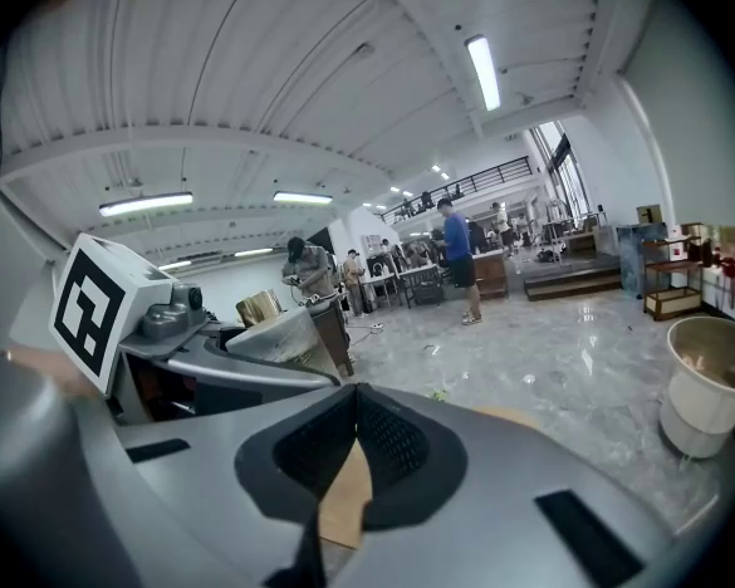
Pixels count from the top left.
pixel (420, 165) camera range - 3017mm
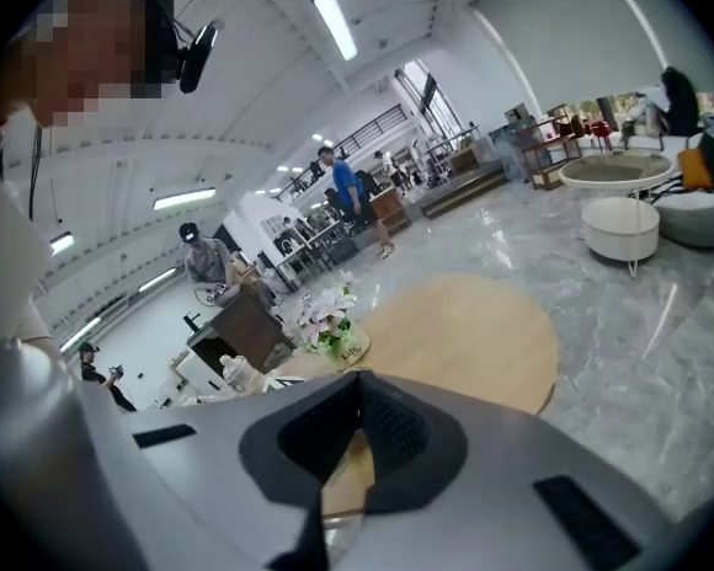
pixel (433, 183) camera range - 3536mm
